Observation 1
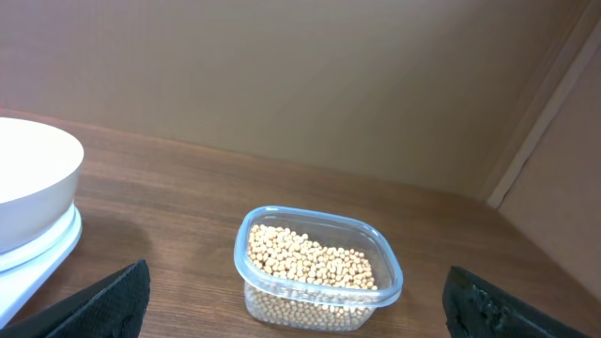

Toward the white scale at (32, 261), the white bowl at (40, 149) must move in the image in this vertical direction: down.
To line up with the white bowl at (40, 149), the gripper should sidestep left.
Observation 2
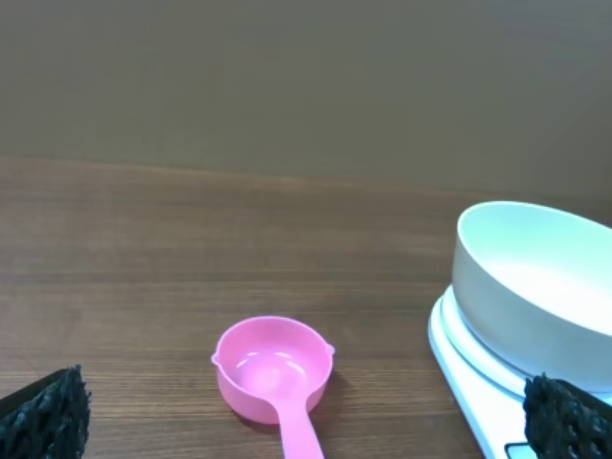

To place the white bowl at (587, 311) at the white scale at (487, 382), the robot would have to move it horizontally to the left in the image.
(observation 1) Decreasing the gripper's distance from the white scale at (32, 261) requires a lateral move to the left.
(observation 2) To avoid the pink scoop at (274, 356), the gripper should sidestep right.
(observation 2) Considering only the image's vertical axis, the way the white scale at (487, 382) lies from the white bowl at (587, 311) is down.
